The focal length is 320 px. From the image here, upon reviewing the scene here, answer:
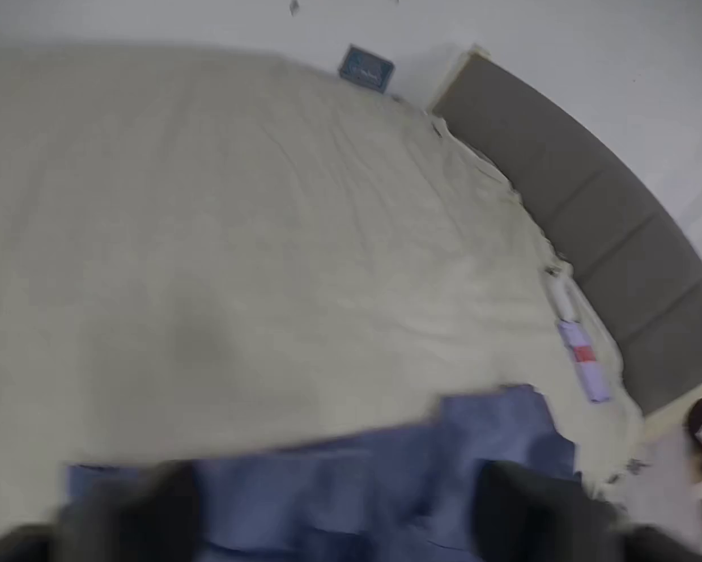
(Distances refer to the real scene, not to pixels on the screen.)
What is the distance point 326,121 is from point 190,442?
1.948 feet

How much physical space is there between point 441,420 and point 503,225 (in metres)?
0.497

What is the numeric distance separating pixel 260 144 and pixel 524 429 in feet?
1.645

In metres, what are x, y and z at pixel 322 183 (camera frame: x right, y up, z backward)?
(-0.039, 0.137, -0.439)

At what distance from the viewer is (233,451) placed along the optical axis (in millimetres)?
194

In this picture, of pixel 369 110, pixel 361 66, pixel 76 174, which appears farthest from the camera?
pixel 361 66

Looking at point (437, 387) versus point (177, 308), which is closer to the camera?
point (177, 308)

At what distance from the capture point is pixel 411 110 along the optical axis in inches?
37.46

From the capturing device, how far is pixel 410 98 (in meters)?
1.088

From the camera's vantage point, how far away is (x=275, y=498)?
17.3 centimetres

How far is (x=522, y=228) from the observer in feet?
2.154

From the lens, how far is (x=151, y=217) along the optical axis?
279 mm

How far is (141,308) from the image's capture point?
0.224 meters

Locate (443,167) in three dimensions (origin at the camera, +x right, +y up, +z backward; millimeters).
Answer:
(210, 262, -688)

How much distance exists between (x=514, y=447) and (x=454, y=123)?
3.212 ft

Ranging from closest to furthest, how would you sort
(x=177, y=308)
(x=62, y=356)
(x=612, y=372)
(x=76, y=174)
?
1. (x=62, y=356)
2. (x=177, y=308)
3. (x=76, y=174)
4. (x=612, y=372)

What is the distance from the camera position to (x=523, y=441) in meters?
0.278

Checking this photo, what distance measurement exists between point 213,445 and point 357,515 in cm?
11.4

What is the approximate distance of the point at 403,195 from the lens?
0.520 meters

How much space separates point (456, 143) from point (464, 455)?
0.831 metres

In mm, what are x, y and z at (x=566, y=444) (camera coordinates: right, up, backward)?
(241, -173, -271)

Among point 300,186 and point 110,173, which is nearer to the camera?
point 110,173

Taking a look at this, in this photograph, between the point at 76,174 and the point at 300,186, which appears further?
the point at 300,186
